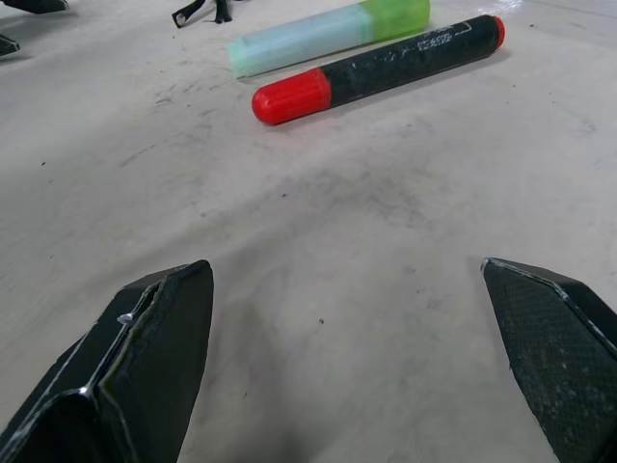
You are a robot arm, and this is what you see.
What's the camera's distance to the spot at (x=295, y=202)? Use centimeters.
It's 13.3 cm away.
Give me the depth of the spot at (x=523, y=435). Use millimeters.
About 78 mm.
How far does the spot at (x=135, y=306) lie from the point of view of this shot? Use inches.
That's 2.7 in.
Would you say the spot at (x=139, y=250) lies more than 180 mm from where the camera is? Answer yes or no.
No.
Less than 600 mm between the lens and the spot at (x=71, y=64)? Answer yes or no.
Yes.
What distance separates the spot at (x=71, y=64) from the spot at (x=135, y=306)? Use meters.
Just about 0.236 m.
